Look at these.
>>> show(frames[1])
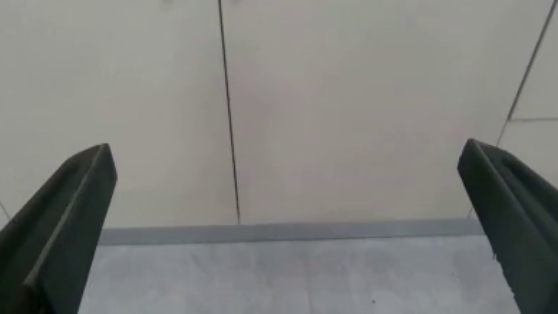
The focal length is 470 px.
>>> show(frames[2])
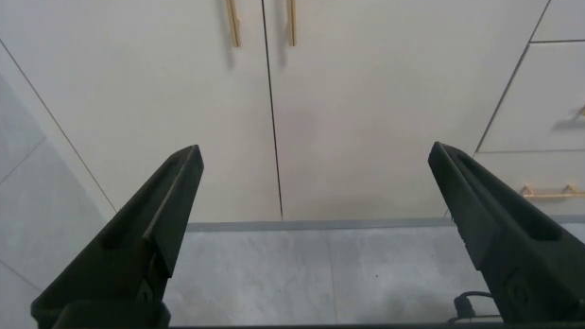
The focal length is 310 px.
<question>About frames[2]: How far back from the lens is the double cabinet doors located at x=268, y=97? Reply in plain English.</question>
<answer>0.531 m, roughly.</answer>
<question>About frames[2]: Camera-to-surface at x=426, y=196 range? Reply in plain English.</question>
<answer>0.710 m.</answer>
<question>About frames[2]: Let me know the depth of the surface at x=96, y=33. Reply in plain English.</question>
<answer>0.456 m from the camera.</answer>
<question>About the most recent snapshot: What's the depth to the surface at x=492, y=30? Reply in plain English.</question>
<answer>About 0.457 m from the camera.</answer>
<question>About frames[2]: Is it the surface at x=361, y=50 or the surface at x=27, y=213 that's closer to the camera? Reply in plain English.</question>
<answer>The surface at x=361, y=50 is closest.</answer>
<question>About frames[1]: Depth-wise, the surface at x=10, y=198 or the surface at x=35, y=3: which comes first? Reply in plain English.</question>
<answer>The surface at x=35, y=3 sits closer.</answer>
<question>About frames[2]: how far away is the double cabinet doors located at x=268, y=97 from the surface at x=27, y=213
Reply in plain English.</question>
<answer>That's roughly 0.477 m.</answer>
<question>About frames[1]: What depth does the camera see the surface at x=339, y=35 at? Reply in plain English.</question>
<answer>0.597 m or so.</answer>
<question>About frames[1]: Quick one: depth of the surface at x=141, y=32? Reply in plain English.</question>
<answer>About 0.577 m.</answer>
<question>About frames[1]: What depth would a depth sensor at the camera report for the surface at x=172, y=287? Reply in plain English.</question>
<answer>I'd estimate 0.841 m.</answer>
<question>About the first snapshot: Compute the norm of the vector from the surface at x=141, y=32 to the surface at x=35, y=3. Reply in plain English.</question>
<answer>approx 0.126 m</answer>
